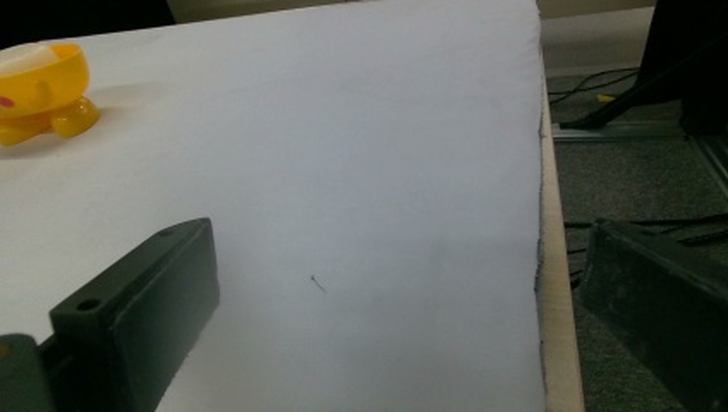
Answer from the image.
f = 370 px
**Question:** What is the true 3D distance from point (x=148, y=345) to point (x=299, y=160)? Tell me briefly.
**Answer:** Between point (x=148, y=345) and point (x=299, y=160), the distance is 0.159 metres.

**Question:** Which sits in front relative to the camera, point (x=299, y=160) or point (x=45, y=102)? Use a full sentence.
**Answer:** Looking at point (x=299, y=160) and point (x=45, y=102), the camera sits closer to point (x=299, y=160).

**Question:** Quick one: depth of point (x=148, y=345)? Use a full sentence.
**Answer:** As far as I can tell, point (x=148, y=345) is 0.065 metres from the camera.

**Question:** In this picture, how far from the camera is point (x=486, y=313)? Tell me briefly.
**Answer:** Point (x=486, y=313) sits 0.128 metres from the camera.

